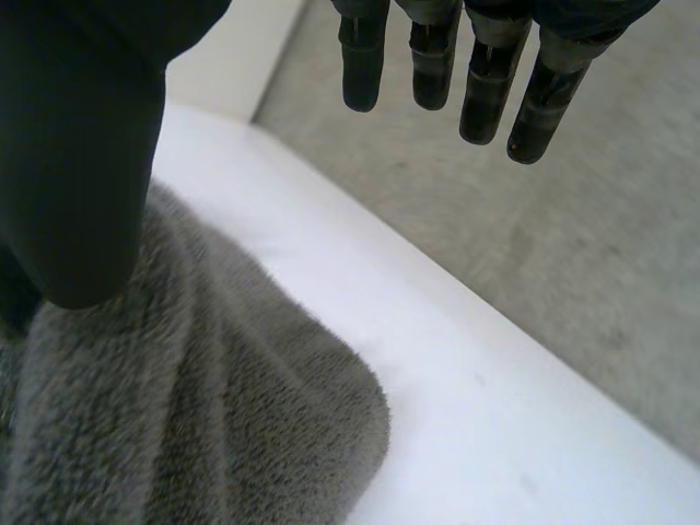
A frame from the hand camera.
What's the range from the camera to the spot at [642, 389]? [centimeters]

That's 57.0 centimeters.

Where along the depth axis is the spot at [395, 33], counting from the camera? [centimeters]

Around 74.1 centimeters.

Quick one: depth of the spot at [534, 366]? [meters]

About 0.549 meters.

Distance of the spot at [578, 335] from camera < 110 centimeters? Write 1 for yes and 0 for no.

1

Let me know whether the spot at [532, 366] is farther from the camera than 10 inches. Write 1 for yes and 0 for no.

1

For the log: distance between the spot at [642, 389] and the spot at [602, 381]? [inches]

About 1.9 inches apart.

